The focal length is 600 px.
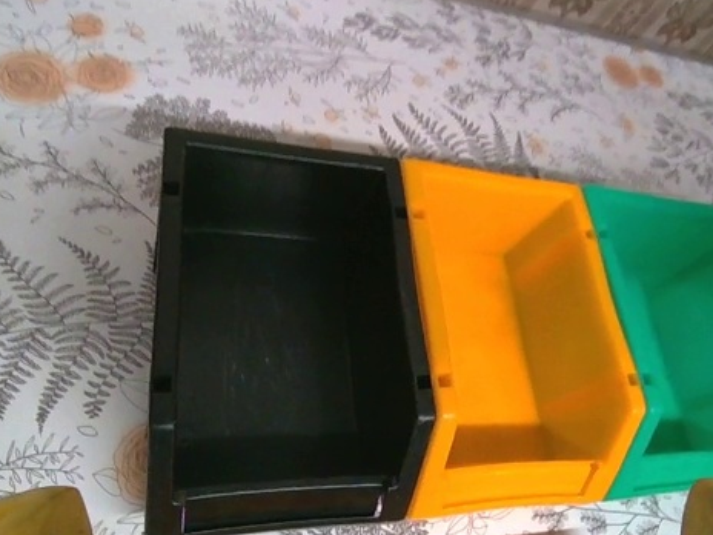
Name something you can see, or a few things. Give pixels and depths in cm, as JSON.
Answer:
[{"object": "black bin", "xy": [280, 503], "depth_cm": 26.2}, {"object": "yellow-orange bin", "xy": [523, 478], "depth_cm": 30.2}]

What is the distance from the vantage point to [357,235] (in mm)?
351

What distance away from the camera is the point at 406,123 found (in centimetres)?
44.7

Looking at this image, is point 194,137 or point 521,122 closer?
point 194,137

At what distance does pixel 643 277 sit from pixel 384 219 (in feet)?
0.819

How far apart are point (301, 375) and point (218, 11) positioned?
272 millimetres

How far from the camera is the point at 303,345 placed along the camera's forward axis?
1.113 feet

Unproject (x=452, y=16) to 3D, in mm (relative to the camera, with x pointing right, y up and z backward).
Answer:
(83, 217, -523)

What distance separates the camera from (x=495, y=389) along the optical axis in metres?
0.366

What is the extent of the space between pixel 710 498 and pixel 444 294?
0.302 meters

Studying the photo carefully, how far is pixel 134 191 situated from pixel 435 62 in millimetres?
266

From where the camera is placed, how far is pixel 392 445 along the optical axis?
281 mm

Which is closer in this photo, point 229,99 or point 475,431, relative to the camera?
point 475,431

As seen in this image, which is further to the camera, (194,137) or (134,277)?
(134,277)

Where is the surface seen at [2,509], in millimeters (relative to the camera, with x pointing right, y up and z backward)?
(-50, -34, -83)

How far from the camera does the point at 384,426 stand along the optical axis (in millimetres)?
291

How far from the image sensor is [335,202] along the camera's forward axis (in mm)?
339

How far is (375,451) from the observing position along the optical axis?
0.301 metres
